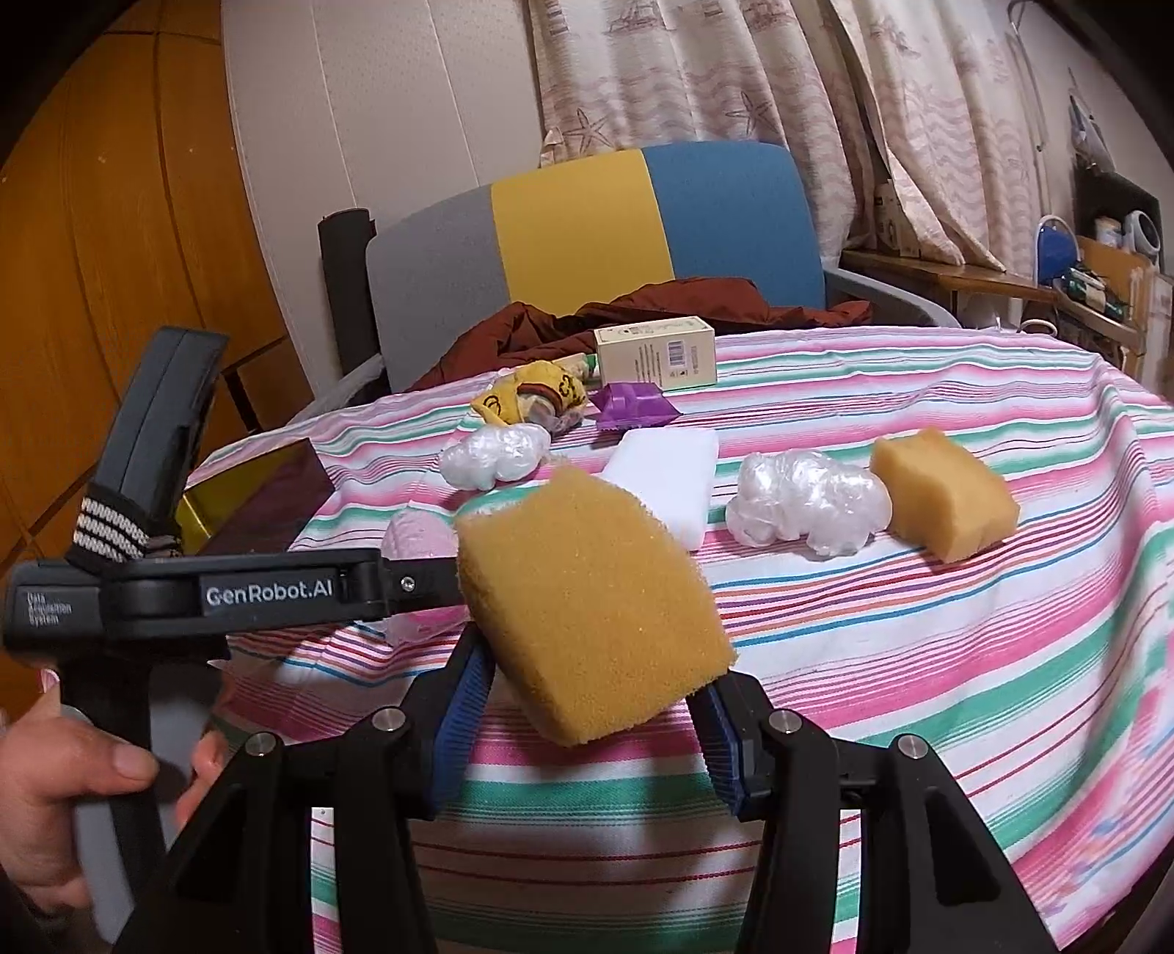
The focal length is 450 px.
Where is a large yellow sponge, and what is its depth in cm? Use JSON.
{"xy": [588, 677], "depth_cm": 8.4}
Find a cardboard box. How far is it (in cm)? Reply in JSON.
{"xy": [670, 352], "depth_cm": 33.7}
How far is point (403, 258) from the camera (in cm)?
93.4
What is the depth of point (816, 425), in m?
0.270
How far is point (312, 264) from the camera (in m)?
1.110
